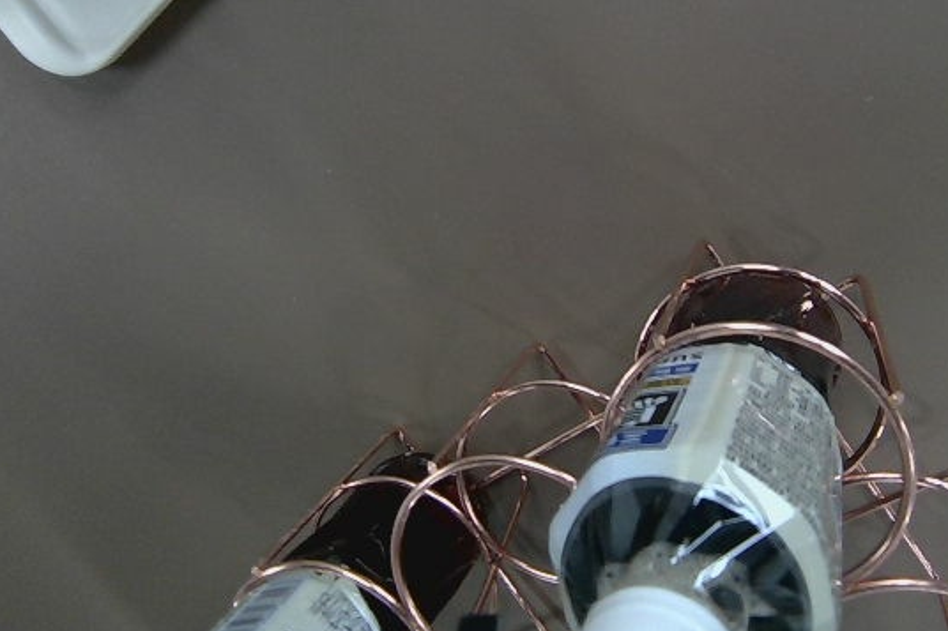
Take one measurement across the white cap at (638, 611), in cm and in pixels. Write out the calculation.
True size ≈ 2.3 cm
Endpoints: (589, 611), (711, 611)
Apparent size = 711 − 589 = 122 px
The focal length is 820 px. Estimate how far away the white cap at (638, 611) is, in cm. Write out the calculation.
Depth = focal length × true size / apparent size = 820 × 2.3 / 122 = 15.5 cm
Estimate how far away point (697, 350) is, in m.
0.220
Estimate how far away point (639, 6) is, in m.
0.322
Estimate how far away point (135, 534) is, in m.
0.445
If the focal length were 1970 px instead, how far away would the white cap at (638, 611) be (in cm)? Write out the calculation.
Depth = focal length × true size / apparent size = 1970 × 2.3 / 122 = 37.1 cm
